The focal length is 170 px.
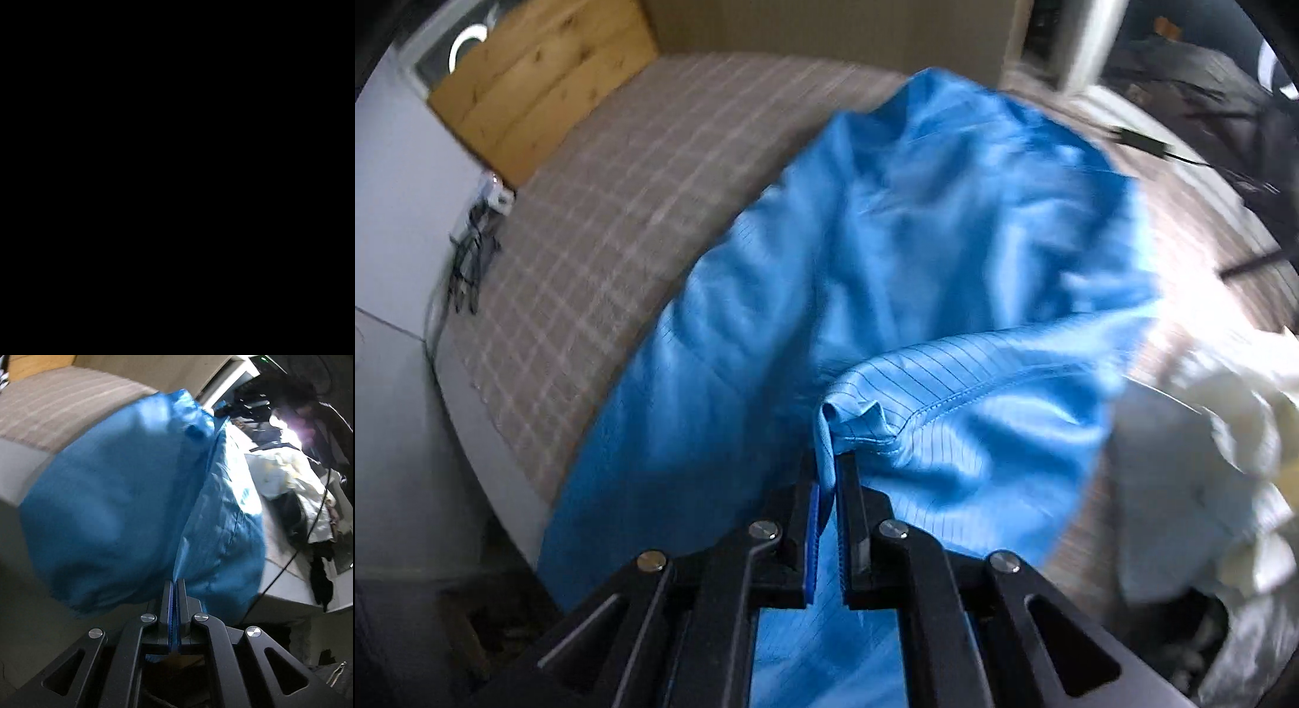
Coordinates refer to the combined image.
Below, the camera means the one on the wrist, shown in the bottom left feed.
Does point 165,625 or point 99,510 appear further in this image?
point 99,510

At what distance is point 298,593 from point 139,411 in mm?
497

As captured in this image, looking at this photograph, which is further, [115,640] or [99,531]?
[99,531]

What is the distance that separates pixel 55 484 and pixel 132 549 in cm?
8.9

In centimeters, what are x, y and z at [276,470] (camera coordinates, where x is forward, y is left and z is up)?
(37.8, -27.3, 17.0)

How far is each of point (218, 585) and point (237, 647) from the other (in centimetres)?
7.9

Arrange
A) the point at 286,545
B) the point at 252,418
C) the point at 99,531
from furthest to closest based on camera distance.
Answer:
the point at 286,545
the point at 252,418
the point at 99,531

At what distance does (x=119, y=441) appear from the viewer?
17.3 cm

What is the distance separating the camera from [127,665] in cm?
4.3

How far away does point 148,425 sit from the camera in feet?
0.734

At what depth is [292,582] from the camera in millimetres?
302

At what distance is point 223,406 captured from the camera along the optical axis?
0.202 m

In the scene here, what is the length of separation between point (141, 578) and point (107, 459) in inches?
4.92

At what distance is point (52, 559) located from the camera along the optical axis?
10.4cm

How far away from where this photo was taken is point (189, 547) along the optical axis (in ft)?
0.431

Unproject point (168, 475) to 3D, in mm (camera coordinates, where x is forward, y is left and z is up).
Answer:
(195, 10, 68)

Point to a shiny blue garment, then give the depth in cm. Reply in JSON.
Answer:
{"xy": [123, 507], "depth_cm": 14.4}

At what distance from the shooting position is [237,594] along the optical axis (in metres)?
0.142
